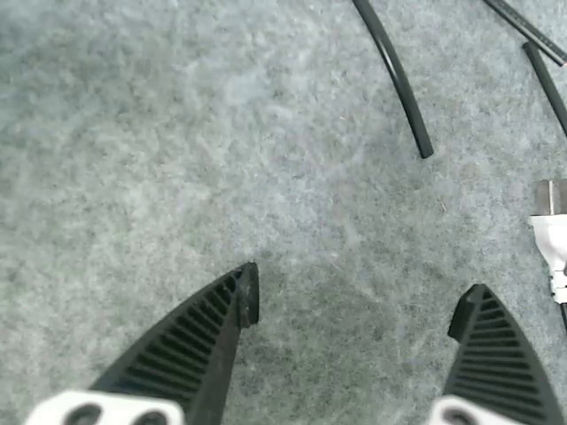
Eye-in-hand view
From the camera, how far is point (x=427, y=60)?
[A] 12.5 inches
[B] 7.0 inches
B
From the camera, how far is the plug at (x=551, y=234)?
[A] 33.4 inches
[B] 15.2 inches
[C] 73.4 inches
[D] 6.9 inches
D
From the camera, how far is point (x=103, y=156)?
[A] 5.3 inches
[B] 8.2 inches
A
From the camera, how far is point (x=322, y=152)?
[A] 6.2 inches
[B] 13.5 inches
A
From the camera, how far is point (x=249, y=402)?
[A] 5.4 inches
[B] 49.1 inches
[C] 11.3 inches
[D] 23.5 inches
A
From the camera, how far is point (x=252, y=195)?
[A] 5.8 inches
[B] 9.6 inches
A
